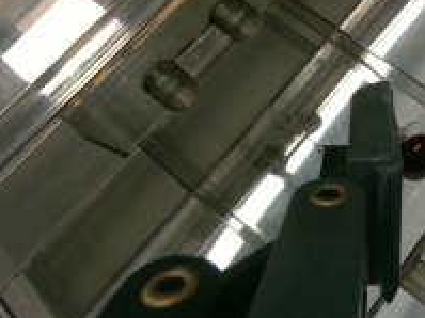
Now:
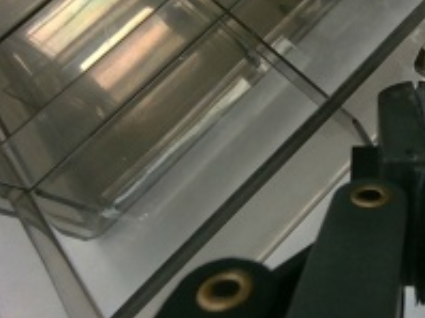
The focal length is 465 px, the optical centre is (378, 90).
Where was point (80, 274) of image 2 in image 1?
out of view
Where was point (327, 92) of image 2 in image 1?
hidden
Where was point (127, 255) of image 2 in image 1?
out of view
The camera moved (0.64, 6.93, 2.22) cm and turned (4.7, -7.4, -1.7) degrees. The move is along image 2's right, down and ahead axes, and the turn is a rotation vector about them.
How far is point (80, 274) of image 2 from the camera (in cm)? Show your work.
Same point in image 1: out of view, so can't triangulate
Depth ≈ 15.1 cm
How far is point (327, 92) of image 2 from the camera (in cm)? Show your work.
Same point in image 1: hidden, so can't triangulate
Depth ≈ 16.5 cm
